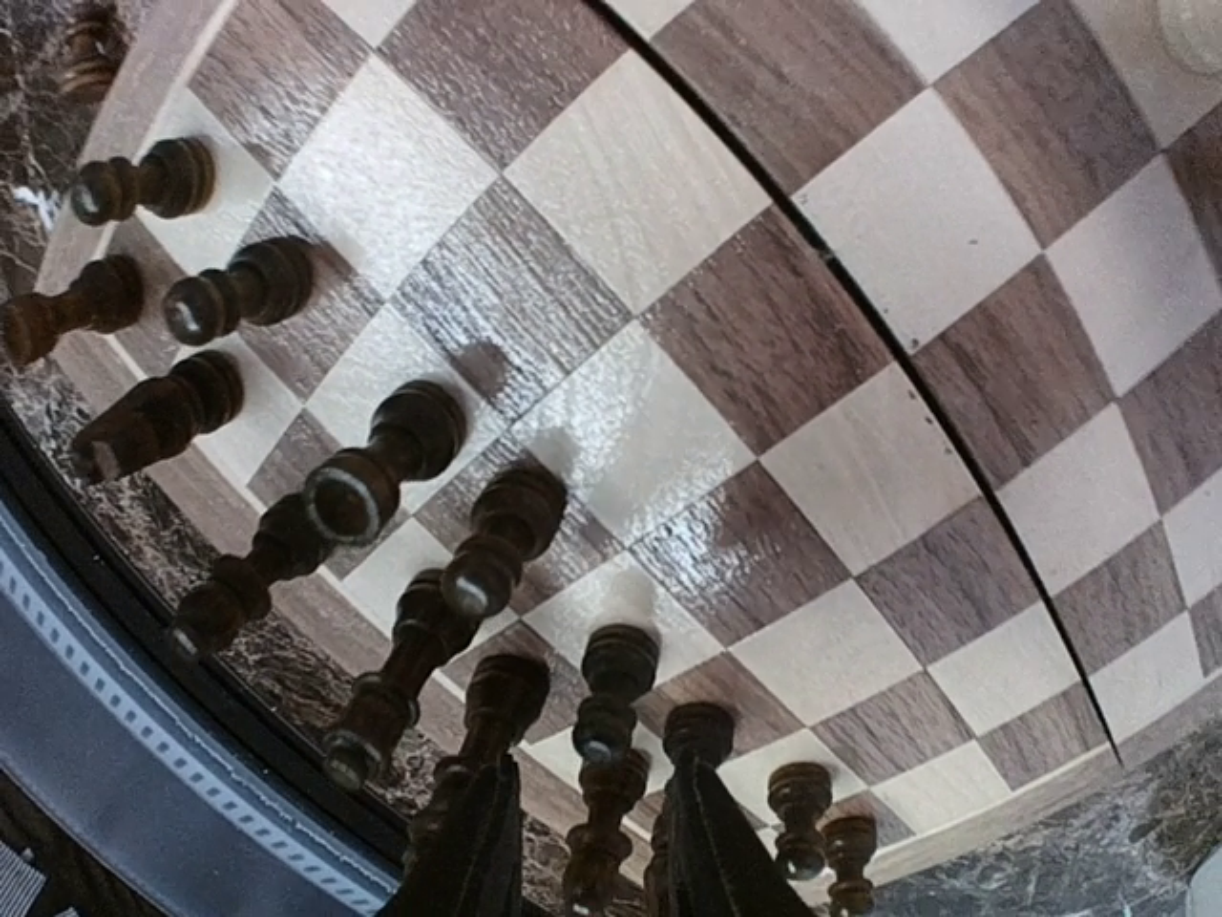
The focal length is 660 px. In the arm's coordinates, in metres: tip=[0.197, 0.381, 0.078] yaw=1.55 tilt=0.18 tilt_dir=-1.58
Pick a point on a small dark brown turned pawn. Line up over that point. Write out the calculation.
Small dark brown turned pawn: pixel (172, 182)
Going straight down, the gripper lands at: (615, 705)
Error right in the image ~ -0.081 m
Error up in the image ~ 0.092 m
Image right, in the arm's axes = (cos(yaw), sin(yaw)) = (cos(1.55), sin(1.55)) = (0.021, 1.000)
Image up, in the arm's axes = (-sin(yaw), cos(yaw)) = (-1.000, 0.021)
Move = error right * image right + error up * image up = -0.081 * (0.021, 1.000) + 0.092 * (-1.000, 0.021) = (-0.094, -0.079) m
Goal = tip + move = (0.197, 0.381) + (-0.094, -0.079) = (0.103, 0.302) m
Length of the move = sqrt((-0.094)**2 + (-0.079)**2) = 0.123 m
Already lined up (within 0.02 m)? 0.123 >= 0.02, so no
